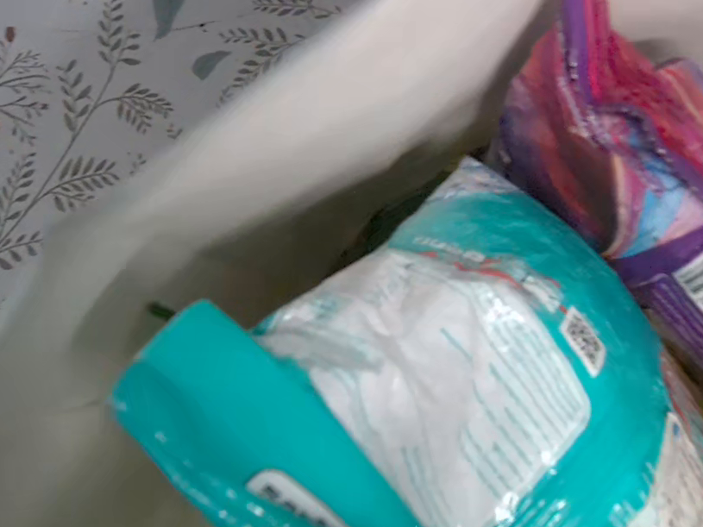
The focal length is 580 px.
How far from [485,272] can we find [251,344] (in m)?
0.04

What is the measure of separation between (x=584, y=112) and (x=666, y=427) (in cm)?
7.7

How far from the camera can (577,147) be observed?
148 mm

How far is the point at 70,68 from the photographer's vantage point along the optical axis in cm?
37.6

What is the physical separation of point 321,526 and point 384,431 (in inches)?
0.64

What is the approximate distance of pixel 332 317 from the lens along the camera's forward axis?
0.10 metres

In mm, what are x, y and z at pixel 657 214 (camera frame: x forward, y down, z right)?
(135, -12, 76)

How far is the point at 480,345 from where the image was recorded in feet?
0.33

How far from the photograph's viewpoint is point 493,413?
9.7cm

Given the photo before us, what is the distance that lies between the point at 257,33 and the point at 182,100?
5.6cm

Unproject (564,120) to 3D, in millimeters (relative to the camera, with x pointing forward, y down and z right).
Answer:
(149, -35, 57)

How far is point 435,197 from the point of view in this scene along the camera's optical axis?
14.0 cm

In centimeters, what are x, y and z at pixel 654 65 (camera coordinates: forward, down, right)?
(14.3, -4.8, 7.9)

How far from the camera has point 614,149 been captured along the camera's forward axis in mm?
138

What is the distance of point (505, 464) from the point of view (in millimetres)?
94

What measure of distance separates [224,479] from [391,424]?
0.084ft

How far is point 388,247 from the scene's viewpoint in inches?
4.71
